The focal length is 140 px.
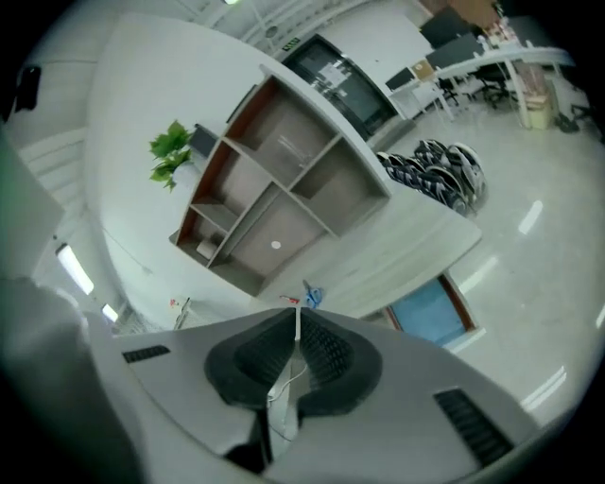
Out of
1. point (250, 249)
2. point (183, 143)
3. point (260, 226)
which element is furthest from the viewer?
point (250, 249)

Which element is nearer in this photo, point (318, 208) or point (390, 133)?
point (318, 208)

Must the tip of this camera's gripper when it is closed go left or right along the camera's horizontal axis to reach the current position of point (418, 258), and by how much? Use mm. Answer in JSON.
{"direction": "right", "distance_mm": 268}

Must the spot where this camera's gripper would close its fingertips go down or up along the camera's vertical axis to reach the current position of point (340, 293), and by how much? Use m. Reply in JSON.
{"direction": "down", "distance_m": 0.102}

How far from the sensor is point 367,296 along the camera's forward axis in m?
0.310

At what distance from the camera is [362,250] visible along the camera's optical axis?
41.8cm

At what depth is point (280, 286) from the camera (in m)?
0.667

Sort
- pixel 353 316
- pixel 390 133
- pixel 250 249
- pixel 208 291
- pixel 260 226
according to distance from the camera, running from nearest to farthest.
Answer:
pixel 353 316
pixel 260 226
pixel 250 249
pixel 208 291
pixel 390 133

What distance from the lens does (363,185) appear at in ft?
1.829

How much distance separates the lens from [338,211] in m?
0.629

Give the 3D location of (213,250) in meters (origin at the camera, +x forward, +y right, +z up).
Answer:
(0.670, -0.453, -0.065)

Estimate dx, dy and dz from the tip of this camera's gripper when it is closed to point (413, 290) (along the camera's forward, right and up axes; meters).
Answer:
(0.130, 0.237, -0.054)

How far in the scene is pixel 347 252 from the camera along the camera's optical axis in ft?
1.528

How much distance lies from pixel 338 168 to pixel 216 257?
2.598ft

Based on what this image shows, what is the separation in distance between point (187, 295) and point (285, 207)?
1396mm

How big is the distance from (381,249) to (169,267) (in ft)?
4.802

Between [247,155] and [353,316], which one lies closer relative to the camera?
[353,316]

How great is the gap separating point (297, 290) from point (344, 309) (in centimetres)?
24.6

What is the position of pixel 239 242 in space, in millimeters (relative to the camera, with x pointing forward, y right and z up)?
(749, -336, -22)

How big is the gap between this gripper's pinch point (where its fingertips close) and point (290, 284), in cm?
52.8

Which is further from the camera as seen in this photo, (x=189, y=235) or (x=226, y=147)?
(x=189, y=235)

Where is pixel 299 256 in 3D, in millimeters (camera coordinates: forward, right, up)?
(719, -7, -93)

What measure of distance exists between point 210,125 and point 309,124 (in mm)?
401

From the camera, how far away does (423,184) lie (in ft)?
2.736

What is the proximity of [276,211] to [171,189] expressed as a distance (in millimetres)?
472

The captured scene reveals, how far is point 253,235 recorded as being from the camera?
724mm

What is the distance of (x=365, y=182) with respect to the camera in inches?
21.57
